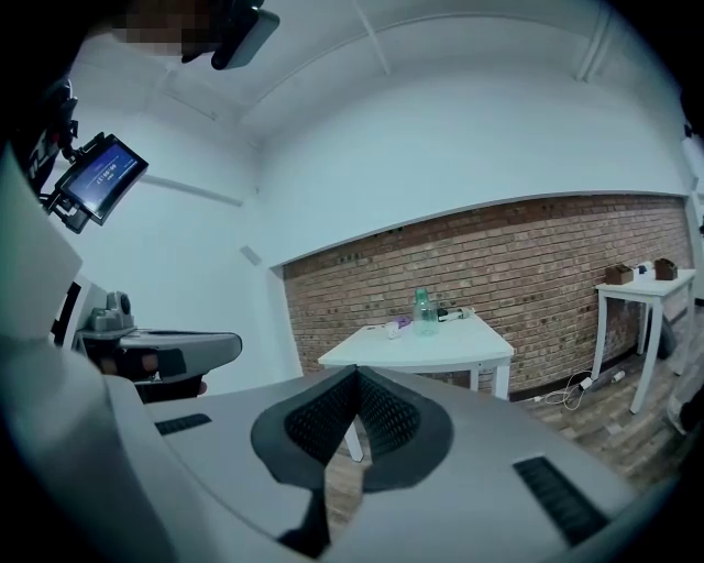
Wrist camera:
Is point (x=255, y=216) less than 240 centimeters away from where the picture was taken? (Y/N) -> Y.
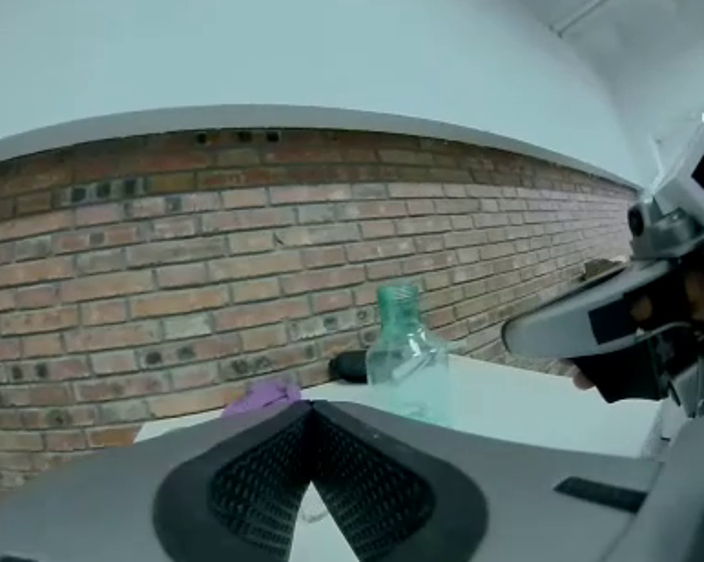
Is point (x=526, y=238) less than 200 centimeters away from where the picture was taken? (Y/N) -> Y.
